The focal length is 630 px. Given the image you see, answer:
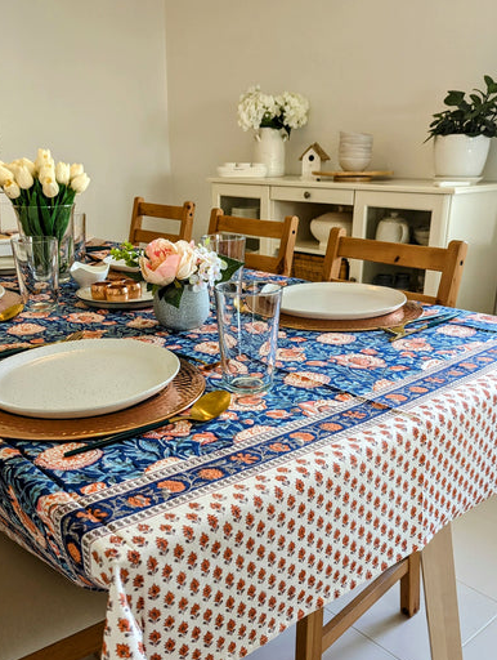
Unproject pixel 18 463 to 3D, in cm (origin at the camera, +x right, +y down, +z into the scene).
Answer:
(-26, 15, 69)

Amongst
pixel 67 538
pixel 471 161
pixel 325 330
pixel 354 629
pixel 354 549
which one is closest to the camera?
pixel 67 538

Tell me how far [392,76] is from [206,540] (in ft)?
9.17

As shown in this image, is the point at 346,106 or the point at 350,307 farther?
the point at 346,106

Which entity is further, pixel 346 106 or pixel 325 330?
pixel 346 106

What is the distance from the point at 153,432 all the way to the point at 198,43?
3596mm

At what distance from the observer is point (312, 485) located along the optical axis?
0.68 metres

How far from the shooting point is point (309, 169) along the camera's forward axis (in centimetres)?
309

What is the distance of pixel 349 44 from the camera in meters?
3.10

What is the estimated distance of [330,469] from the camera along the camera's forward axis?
2.31 feet

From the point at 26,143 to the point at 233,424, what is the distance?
130 inches

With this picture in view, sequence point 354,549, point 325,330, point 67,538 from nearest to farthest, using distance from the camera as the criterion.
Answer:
point 67,538
point 354,549
point 325,330

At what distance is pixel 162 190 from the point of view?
4.29 meters

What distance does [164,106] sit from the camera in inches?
165

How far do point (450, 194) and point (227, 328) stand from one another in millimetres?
1697

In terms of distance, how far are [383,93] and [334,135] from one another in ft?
1.09

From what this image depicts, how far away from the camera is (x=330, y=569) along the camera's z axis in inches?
29.6

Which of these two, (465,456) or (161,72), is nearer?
(465,456)

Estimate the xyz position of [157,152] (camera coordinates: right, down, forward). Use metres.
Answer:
(-0.60, -1.15, 4.20)

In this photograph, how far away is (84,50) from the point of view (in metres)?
3.75

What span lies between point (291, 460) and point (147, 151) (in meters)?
3.74

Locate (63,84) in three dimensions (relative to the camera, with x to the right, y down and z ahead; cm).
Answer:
(-107, -141, 370)

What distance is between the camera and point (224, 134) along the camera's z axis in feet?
12.5
